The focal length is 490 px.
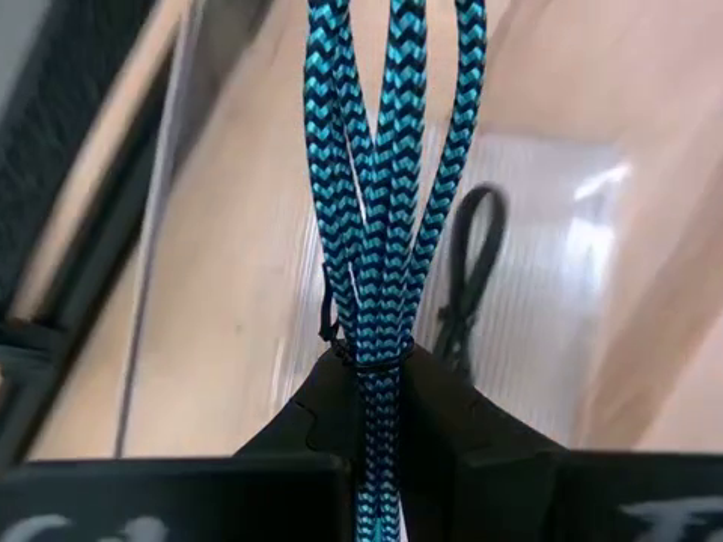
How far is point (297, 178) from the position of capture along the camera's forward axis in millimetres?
211

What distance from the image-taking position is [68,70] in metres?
0.216

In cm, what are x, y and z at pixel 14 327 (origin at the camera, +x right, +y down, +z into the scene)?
(-15.1, 2.5, 19.9)

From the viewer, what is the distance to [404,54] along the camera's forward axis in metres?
0.073

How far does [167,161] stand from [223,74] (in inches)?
1.81

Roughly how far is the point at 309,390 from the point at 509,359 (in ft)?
0.476

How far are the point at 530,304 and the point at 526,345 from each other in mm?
17

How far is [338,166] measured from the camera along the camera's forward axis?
0.258 ft

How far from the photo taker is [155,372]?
214mm

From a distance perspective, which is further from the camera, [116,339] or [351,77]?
[116,339]

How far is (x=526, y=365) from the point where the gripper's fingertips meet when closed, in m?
0.116

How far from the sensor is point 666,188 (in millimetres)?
201

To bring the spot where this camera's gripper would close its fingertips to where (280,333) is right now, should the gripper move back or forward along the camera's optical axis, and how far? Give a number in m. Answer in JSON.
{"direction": "forward", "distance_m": 0.101}

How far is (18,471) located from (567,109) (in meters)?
0.217

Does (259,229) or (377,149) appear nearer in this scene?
(377,149)

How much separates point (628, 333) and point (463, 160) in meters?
0.150

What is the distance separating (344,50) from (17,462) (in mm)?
249

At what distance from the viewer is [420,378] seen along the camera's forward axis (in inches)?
3.27

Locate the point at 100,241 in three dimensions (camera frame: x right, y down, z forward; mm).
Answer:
(-114, -13, 204)

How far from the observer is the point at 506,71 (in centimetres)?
20.6

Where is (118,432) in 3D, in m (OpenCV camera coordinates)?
(-0.113, 0.075, 0.215)

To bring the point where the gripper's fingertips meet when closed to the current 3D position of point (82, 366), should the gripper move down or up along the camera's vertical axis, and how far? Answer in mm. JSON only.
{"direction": "down", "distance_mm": 25}

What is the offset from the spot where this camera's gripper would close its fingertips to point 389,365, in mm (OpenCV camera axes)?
(4, -3, -22)

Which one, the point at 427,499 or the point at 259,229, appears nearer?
the point at 427,499

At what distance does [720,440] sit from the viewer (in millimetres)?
199
